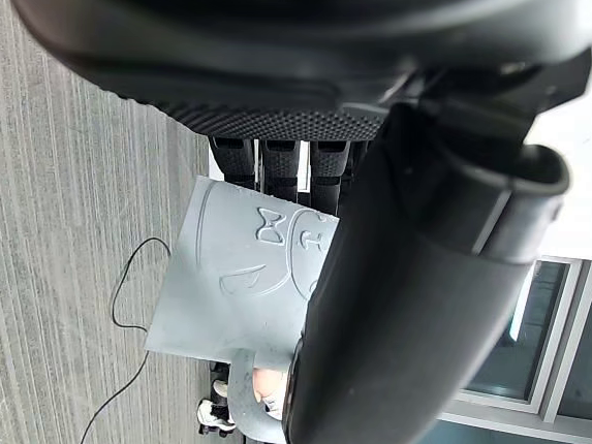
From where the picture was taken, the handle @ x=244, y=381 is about 9.8 centimetres away.
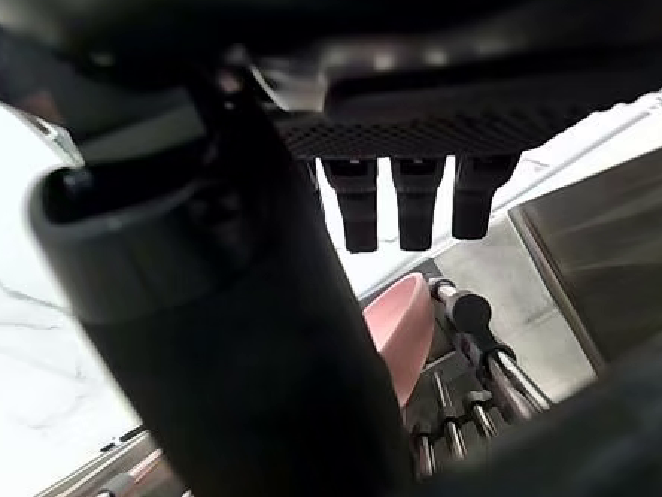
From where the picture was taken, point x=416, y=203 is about 14.1 centimetres away.
